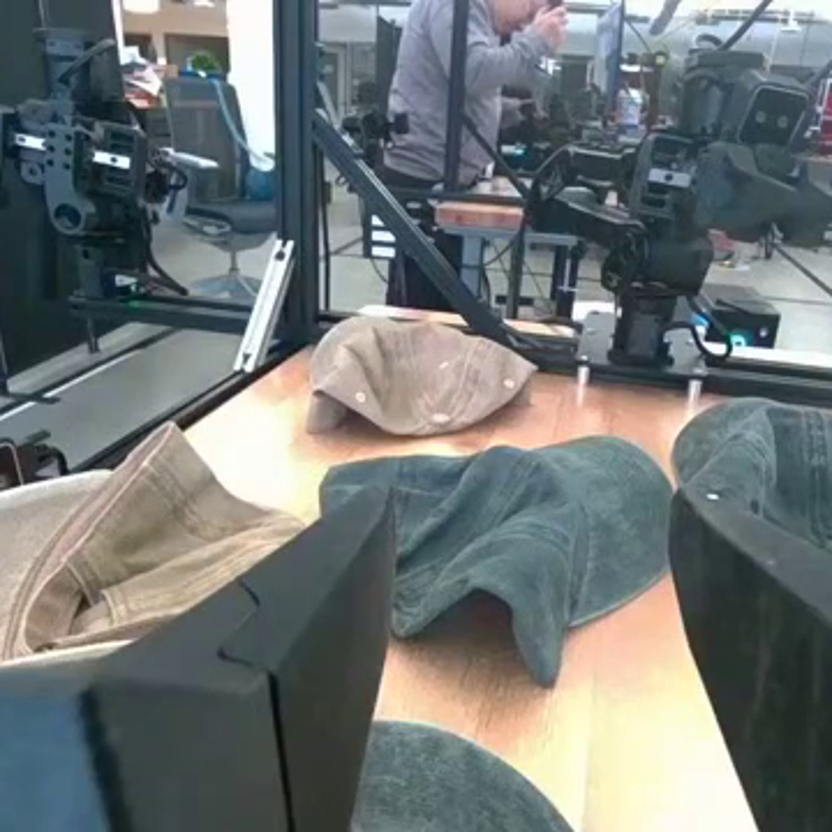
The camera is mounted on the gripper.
1. In the frame, is the cap at pixel 532,528 to the right or to the left of the green hat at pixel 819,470?
left
2. Would the fingertips undershoot the level of the green hat were the gripper moved 65 cm forward along its axis?
no
